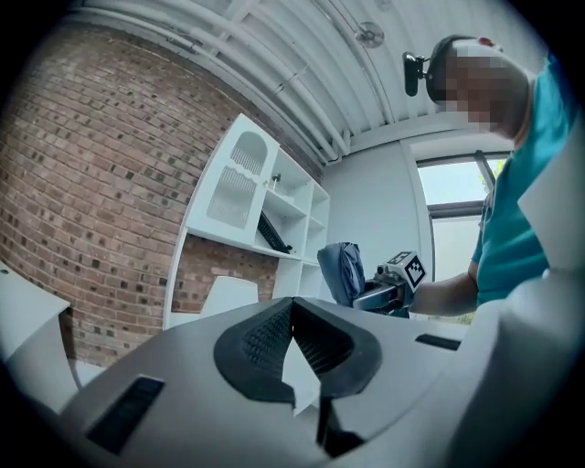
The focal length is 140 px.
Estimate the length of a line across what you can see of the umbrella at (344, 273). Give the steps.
Real size ≈ 7.4 cm
Endpoints: (324, 278), (363, 270)
Size in pixels = √((363 - 324)² + (278 - 270)²) = 40 px
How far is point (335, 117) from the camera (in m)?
1.35
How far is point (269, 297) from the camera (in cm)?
106.2
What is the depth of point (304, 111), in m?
1.28
